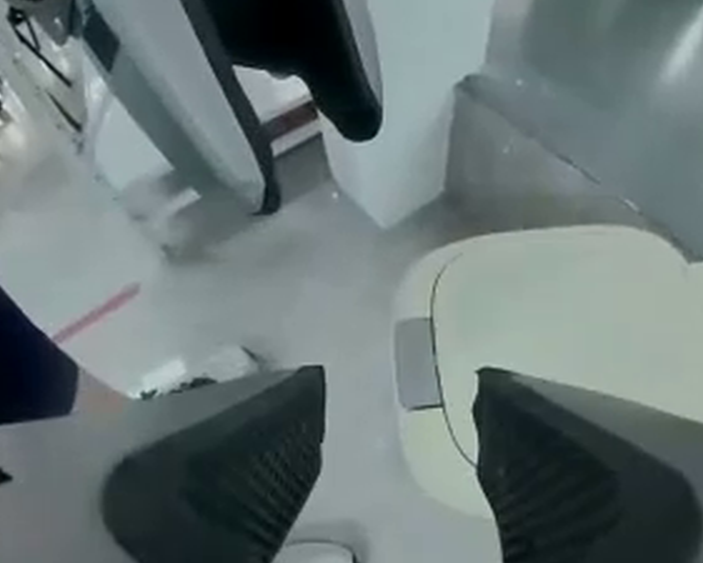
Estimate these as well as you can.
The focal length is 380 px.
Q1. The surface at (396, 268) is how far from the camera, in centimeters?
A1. 75.7 cm

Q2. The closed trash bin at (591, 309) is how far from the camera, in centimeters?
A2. 27.6 cm

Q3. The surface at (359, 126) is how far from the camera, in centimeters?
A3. 16.1 cm

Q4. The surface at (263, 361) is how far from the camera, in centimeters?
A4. 72.6 cm

